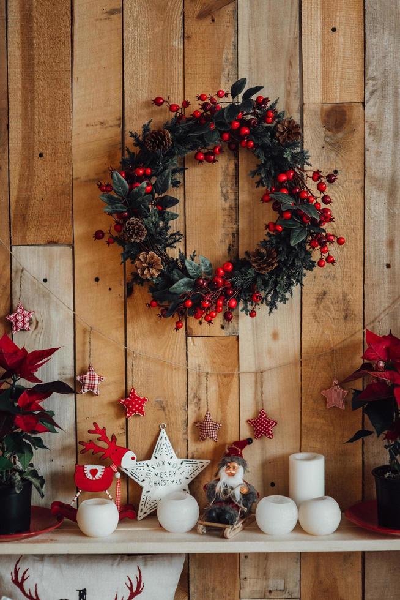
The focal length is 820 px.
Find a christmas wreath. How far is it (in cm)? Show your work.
Position in the image: (270, 174)
Edge pixels: (166, 315), (268, 98)
Apparent size = √((268 - 166)² + (315 - 98)²) = 240 px
Physical size ≈ 41.3 cm
Distance = focal length × physical size / apparent size = 820 × 41.3 / 240 = 141.1 cm
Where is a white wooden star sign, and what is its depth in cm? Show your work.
Position in the image: (162, 473)
Edge pixels: (137, 520), (177, 457)
Apparent size = √((177 - 137)² + (520 - 457)²) = 75 px
Physical size ≈ 13.1 cm
Distance = focal length × physical size / apparent size = 820 × 13.1 / 75 = 143.2 cm
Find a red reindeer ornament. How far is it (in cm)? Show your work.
Position in the image: (100, 474)
Edge pixels: (74, 520), (116, 438)
Apparent size = √((116 - 74)² + (520 - 438)²) = 92 px
Physical size ≈ 15.9 cm
Distance = focal length × physical size / apparent size = 820 × 15.9 / 92 = 141.7 cm
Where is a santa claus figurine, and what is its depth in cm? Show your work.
Position in the image: (230, 488)
Edge pixels: (223, 523), (240, 440)
Apparent size = √((240 - 223)² + (523 - 440)²) = 85 px
Physical size ≈ 14.3 cm
Distance = focal length × physical size / apparent size = 820 × 14.3 / 85 = 138.0 cm
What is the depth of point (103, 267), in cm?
148.4
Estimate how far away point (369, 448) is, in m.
1.491
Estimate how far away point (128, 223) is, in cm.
139.0
